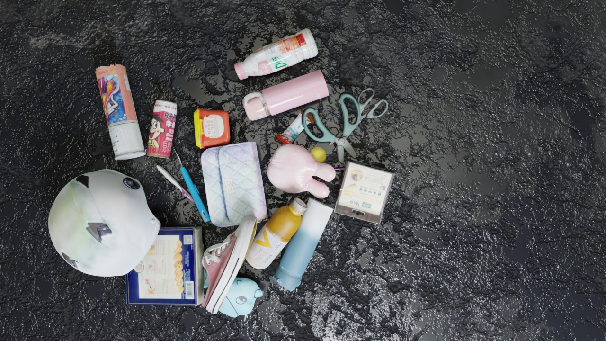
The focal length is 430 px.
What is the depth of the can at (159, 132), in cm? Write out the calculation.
Edge pixels: (166, 100), (157, 157)
Actual span: about 13.5 cm
Span in pixels = sqrt((166 - 157)^2 + (157 - 100)^2) = 58 px
Distance from the camera = focal length * actual span / span in pixels = 430 * 13.5 / 58 = 100.1 cm
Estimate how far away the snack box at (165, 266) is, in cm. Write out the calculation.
Edge pixels: (165, 227), (165, 305)
Actual span: about 18.2 cm
Span in pixels = 305 - 227 = 78 px
Distance from the camera = focal length * actual span / span in pixels = 430 * 18.2 / 78 = 100.3 cm
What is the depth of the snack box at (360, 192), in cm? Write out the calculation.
Edge pixels: (369, 166), (356, 218)
Actual span: about 12.7 cm
Span in pixels = sqrt((369 - 356)^2 + (218 - 166)^2) = 54 px
Distance from the camera = focal length * actual span / span in pixels = 430 * 12.7 / 54 = 101.1 cm
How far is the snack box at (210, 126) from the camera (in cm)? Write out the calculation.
Edge pixels: (201, 108), (201, 148)
Actual span: about 9.4 cm
Span in pixels = 148 - 108 = 40 px
Distance from the camera = focal length * actual span / span in pixels = 430 * 9.4 / 40 = 101.0 cm
